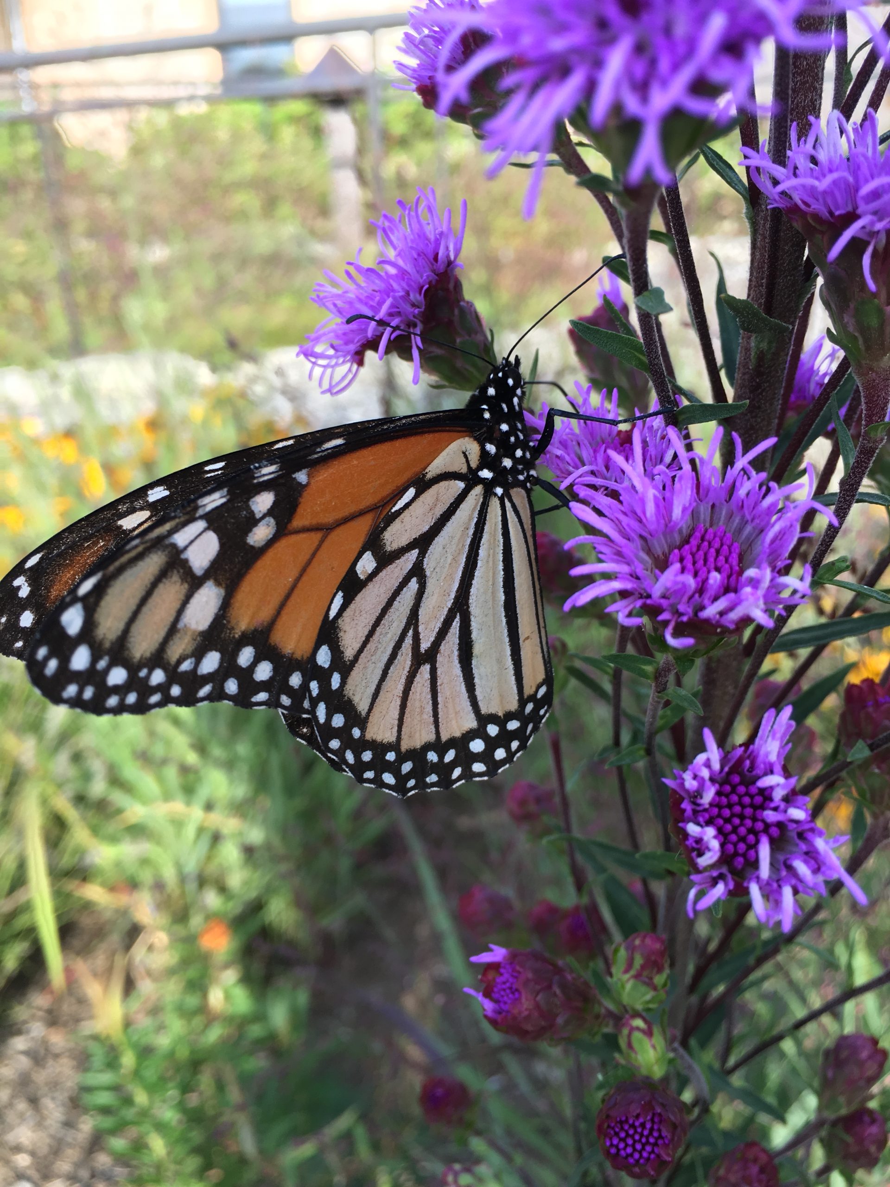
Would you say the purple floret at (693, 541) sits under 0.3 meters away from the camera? yes
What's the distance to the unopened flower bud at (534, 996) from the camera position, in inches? 6.9 inches from the camera.
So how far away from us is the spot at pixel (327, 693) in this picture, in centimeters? 22.0 centimeters.
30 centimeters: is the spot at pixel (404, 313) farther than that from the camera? no
